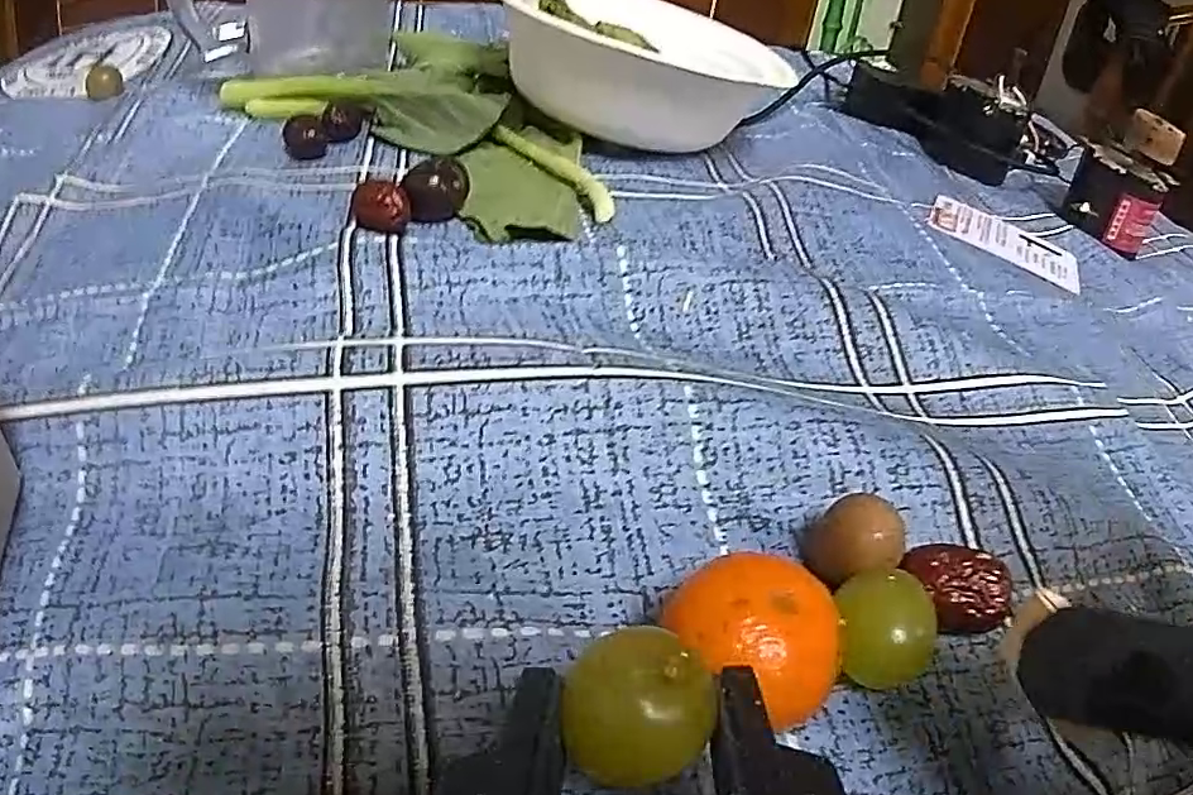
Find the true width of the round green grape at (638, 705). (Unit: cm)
2.6 cm
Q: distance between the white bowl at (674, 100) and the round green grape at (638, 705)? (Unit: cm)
26.9 cm
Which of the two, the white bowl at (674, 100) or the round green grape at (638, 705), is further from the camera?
the white bowl
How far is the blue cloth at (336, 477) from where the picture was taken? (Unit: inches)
6.8 in
